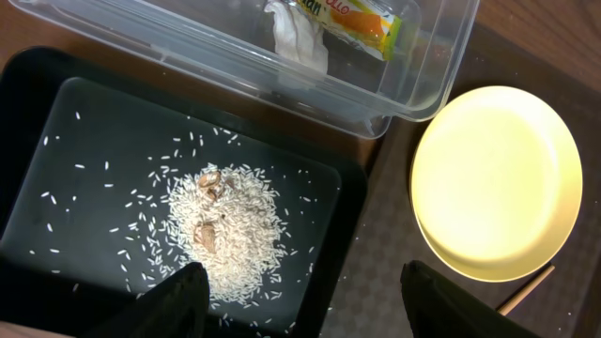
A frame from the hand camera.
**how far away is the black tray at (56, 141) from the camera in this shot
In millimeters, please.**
The depth is 242 mm.

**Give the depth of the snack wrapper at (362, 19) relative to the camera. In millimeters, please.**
That's 260 mm.

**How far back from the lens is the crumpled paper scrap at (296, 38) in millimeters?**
239 mm.

